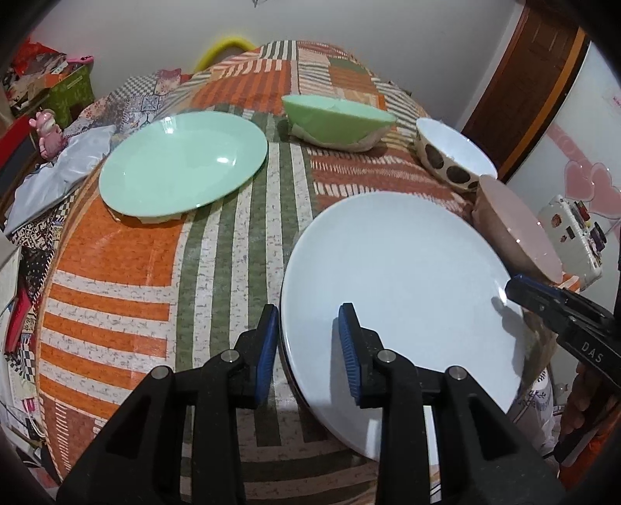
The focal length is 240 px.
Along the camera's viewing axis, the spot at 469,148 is 307 millimetres out.
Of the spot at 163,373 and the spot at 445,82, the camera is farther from the spot at 445,82.
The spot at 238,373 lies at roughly 71 millimetres from the camera.
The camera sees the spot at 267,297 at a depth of 145 millimetres.
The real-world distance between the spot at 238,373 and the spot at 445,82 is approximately 2323 millimetres.
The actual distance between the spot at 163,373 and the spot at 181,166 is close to 207 millimetres.
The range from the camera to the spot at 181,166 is 204 millimetres.
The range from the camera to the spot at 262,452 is 87 millimetres.
